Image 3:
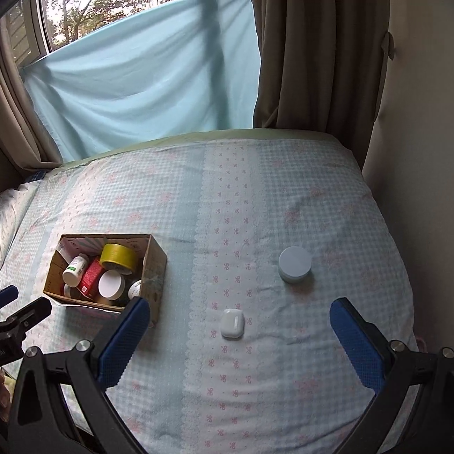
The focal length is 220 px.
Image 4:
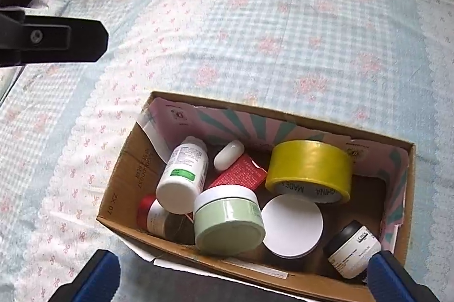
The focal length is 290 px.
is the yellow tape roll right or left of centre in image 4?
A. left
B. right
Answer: B.
